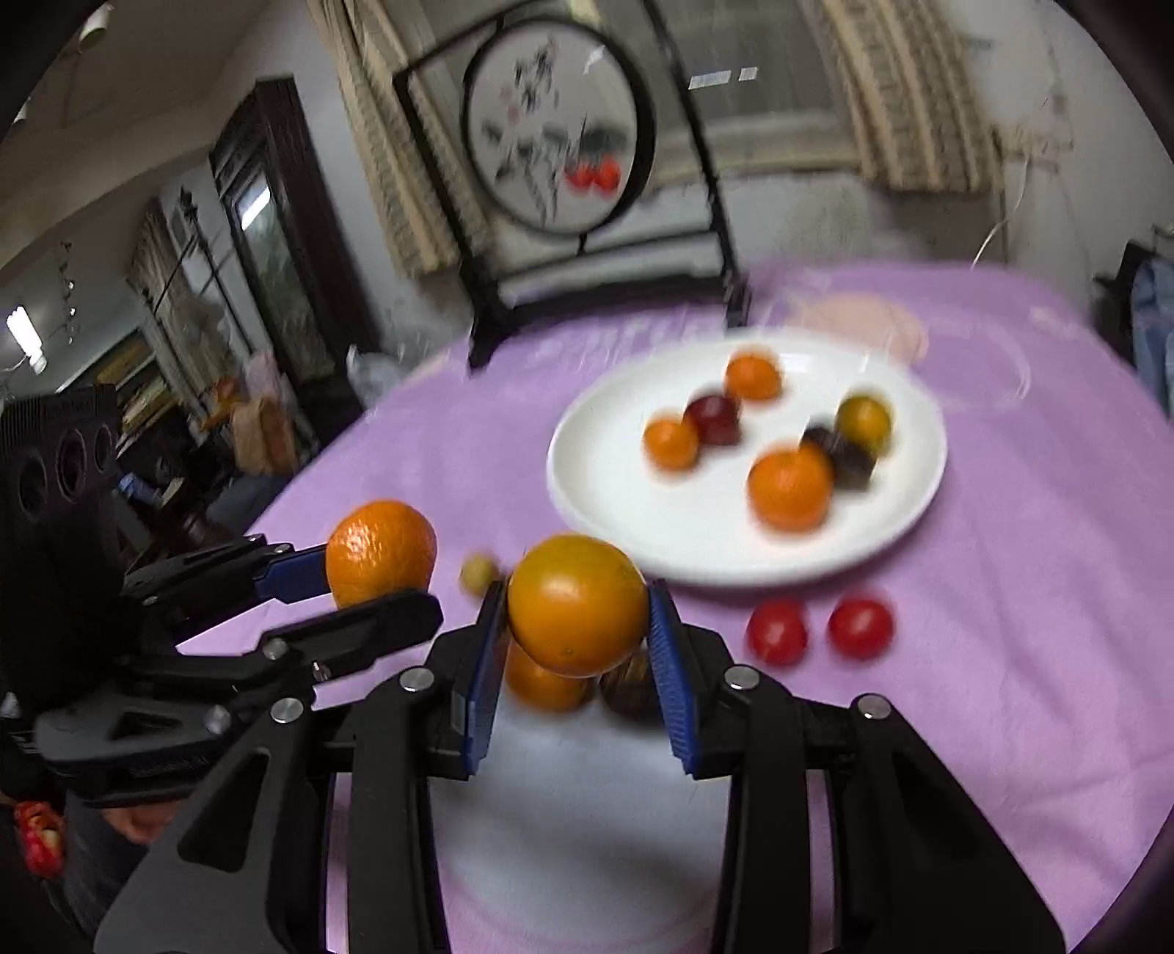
Operator: Is the yellow-orange round fruit located at column 577, row 597 over 0.86 inches across? True or false?
Robot: true
Operator: So to get the white plate located at column 687, row 528 to the yellow-orange round fruit located at column 577, row 597, are we moving it closer to the camera or farther from the camera?
Robot: closer
